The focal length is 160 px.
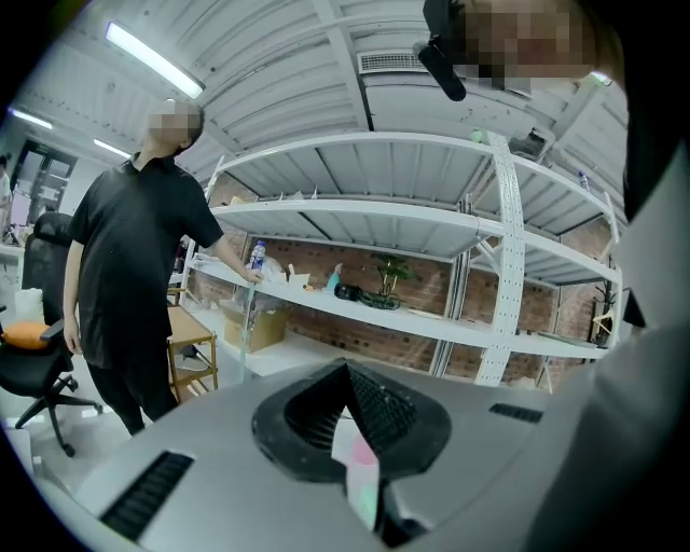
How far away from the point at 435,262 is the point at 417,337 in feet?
1.89

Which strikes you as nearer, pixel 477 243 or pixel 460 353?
pixel 477 243

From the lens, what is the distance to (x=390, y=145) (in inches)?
27.29

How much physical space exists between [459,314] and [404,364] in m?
0.55

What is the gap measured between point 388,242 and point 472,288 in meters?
0.72

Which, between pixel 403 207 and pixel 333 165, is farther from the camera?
pixel 333 165

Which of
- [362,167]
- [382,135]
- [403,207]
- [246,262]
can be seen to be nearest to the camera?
[403,207]

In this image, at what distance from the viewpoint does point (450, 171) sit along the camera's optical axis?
0.75m

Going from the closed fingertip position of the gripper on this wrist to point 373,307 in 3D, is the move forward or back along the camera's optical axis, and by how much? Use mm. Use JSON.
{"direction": "forward", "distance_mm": 508}

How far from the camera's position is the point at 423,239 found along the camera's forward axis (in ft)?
2.82

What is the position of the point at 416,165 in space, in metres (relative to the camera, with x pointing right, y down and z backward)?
(0.426, -0.647, -0.785)

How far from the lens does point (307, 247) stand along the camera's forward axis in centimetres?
143.9

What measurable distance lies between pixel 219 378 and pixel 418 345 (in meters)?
1.56

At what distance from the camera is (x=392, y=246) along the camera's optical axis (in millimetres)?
1129

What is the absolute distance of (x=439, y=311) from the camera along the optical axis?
3.545ft

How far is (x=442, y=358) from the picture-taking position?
0.94 meters

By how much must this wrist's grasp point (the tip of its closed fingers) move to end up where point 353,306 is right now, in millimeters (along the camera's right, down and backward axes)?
(31, 56, -494)

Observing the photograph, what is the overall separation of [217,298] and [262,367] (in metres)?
1.63

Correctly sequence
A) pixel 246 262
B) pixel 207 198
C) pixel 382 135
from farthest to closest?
pixel 246 262 → pixel 207 198 → pixel 382 135

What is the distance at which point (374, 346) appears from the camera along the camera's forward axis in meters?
1.19

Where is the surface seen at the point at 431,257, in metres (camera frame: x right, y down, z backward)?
(0.628, -0.144, -1.063)

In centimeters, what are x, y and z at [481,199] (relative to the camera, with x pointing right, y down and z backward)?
(95.9, -53.8, -86.6)

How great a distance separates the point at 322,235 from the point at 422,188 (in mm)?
797

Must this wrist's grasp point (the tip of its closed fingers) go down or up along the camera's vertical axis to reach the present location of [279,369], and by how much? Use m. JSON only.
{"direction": "down", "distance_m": 0.428}

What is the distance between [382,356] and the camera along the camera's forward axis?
3.830ft

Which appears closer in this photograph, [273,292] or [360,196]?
[273,292]

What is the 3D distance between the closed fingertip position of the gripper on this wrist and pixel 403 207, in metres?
0.61
